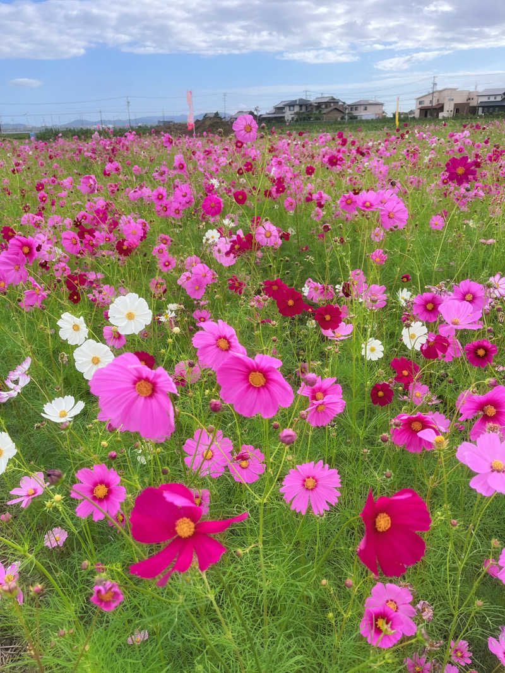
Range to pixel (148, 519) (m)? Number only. 0.421
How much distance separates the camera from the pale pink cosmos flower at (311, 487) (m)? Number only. 0.612
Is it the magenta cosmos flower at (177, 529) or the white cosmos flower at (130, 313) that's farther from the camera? white cosmos flower
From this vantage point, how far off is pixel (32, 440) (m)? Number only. 0.910
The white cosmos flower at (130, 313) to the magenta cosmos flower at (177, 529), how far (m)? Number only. 0.369
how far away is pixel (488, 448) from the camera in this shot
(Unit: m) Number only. 0.494
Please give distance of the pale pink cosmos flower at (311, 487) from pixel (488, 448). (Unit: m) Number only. 0.205
